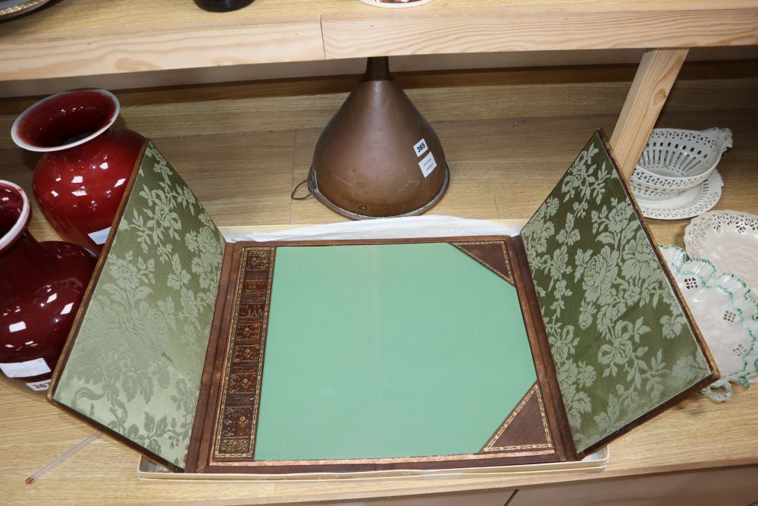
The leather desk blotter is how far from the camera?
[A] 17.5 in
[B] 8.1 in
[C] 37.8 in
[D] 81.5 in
C

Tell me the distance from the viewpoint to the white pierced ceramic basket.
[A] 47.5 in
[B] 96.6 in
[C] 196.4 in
A

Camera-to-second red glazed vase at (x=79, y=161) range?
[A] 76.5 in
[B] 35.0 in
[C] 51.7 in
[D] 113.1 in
B

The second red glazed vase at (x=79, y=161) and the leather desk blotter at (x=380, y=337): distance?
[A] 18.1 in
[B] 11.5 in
A

